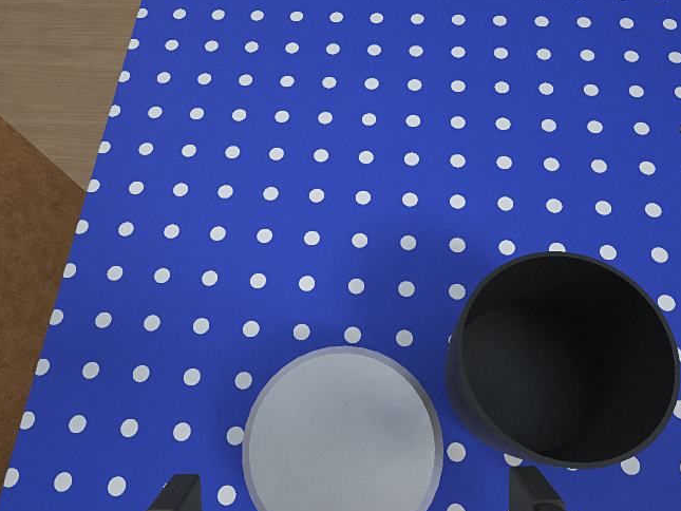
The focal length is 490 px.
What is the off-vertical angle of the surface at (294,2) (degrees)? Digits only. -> 90
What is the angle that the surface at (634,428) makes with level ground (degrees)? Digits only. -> 89
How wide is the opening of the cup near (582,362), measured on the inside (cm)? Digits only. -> 8
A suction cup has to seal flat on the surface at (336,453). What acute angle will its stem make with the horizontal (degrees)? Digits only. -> 90
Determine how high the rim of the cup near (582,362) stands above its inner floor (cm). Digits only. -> 6
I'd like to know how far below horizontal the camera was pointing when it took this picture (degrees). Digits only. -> 67
